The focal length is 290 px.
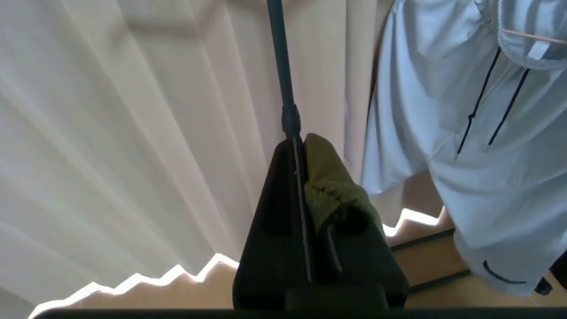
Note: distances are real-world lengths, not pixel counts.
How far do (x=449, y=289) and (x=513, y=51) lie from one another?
885 mm

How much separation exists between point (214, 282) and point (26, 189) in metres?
0.730

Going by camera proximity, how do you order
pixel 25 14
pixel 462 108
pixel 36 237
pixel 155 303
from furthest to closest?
pixel 155 303
pixel 36 237
pixel 462 108
pixel 25 14

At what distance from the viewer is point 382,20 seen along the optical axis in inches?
23.36

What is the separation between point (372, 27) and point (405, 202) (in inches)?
27.95

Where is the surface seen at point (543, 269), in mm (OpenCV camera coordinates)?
(596, 256, 645)

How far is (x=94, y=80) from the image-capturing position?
1.937ft

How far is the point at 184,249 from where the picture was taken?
1.061 m

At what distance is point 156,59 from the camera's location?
552 mm

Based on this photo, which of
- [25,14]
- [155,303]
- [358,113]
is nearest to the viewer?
[25,14]

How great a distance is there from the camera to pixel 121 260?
3.426 ft

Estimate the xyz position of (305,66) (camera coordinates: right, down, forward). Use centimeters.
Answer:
(6.1, -20.3, 66.2)

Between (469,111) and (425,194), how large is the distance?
0.520 m

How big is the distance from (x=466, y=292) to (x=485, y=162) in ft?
2.133

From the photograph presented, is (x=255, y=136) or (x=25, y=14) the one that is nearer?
(x=25, y=14)

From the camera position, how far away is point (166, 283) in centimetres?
120.9

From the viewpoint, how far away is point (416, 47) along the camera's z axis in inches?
22.75

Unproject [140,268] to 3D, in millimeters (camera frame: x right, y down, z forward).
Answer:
(-530, 434, 1117)

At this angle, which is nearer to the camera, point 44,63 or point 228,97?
point 44,63

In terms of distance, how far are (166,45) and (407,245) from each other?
43.39 inches

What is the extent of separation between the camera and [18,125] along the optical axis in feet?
1.980

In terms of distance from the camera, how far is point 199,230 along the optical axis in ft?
3.470

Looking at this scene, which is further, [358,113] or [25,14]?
[358,113]
